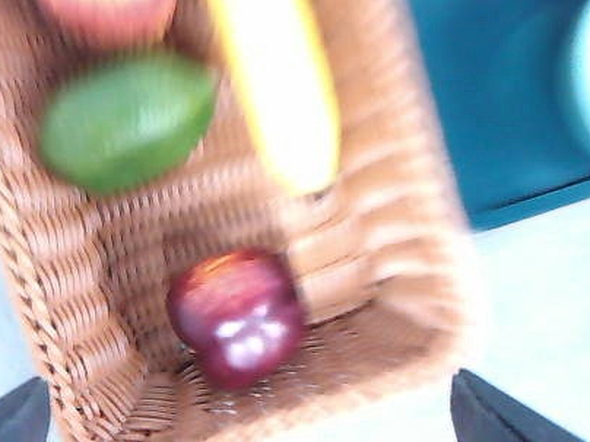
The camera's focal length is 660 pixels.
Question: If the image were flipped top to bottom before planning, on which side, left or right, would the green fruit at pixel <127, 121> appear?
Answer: left

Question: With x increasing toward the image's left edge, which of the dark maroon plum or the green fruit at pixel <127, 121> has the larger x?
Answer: the green fruit

